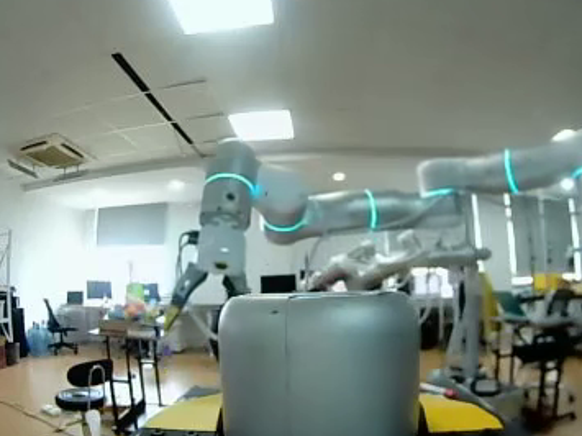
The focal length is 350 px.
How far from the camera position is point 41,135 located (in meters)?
2.994

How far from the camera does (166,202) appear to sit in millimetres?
5195

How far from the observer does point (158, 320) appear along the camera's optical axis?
236.3cm

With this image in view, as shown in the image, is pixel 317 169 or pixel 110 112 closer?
pixel 110 112

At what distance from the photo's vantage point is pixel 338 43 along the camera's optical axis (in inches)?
87.96

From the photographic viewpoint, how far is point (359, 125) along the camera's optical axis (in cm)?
351.5

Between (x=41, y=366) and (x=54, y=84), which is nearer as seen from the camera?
(x=54, y=84)

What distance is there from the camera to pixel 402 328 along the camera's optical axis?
7.6 centimetres

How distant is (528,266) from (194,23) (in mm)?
4967

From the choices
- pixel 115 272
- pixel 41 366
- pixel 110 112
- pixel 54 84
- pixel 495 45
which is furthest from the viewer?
pixel 115 272

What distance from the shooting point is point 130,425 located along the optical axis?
6.432 feet

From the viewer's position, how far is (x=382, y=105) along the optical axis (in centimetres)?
309.5

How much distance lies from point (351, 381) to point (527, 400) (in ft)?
9.188

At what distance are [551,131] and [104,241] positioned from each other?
6491mm

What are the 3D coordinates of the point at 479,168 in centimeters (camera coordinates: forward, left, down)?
(70.9, -42.7, -12.3)

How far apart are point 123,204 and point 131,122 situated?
2.432m

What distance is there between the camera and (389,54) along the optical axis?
2.321 m

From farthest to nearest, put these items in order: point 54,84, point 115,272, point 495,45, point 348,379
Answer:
point 115,272
point 54,84
point 495,45
point 348,379

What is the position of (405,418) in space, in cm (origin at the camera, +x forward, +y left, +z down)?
(7.1, -2.7, 4.9)

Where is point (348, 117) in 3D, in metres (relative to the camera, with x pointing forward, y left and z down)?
(3.354, -0.555, -1.019)

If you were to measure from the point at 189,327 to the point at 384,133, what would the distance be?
3.961m

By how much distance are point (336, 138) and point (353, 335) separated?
395.6 centimetres
